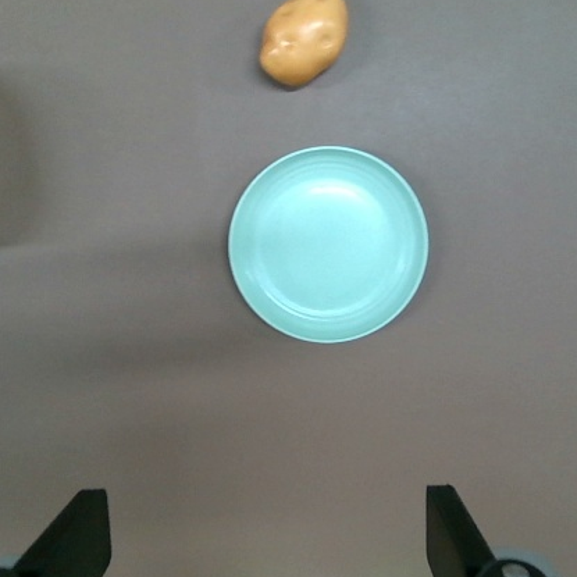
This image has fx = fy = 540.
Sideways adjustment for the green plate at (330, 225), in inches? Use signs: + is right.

1.2

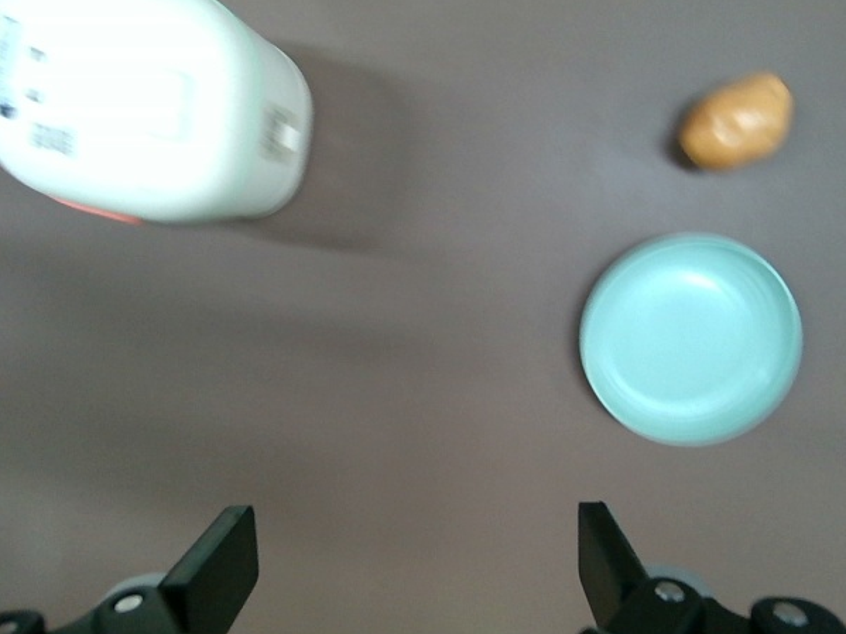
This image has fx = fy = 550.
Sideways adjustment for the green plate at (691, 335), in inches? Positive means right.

9.1

